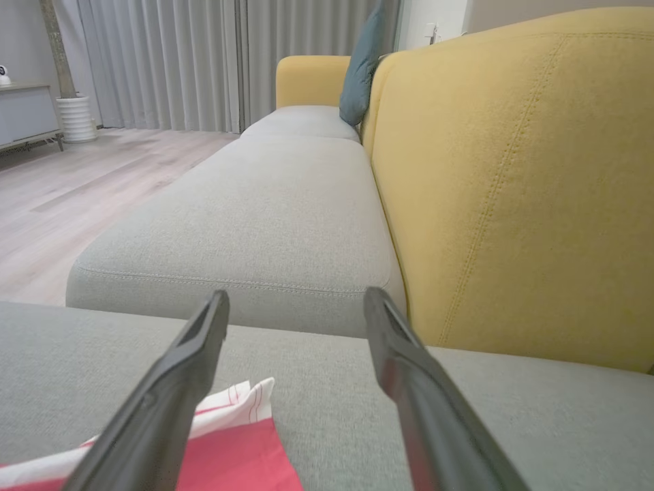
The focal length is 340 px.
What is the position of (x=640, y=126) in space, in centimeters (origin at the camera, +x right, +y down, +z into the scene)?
(27.3, -10.4, 31.8)

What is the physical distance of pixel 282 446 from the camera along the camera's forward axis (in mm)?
219

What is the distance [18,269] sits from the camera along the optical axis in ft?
3.376

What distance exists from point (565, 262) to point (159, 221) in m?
0.593

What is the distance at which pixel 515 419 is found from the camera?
0.874ft

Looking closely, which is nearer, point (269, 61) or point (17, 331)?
point (17, 331)

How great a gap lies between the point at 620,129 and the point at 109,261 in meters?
0.637

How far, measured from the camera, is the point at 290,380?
27.7 centimetres

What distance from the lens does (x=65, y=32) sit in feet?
9.438

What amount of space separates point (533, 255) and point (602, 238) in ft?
0.210

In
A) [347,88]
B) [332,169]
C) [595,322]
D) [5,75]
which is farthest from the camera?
[5,75]

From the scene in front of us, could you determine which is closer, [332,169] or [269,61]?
[332,169]

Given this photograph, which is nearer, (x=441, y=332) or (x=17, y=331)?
(x=17, y=331)

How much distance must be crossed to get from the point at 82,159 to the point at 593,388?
295.7 cm

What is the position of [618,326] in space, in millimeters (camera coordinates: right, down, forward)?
(339, 95, 409)

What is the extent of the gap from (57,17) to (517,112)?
3990mm

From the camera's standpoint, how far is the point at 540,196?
0.351m

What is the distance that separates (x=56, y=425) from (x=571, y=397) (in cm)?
42.1

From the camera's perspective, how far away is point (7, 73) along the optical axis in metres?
2.270

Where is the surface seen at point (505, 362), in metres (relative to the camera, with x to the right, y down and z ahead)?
(0.178, 0.117, 0.343)

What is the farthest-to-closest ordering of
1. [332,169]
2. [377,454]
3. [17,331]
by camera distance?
[332,169] → [17,331] → [377,454]

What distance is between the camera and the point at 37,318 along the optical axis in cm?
32.8

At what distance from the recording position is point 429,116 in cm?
57.2
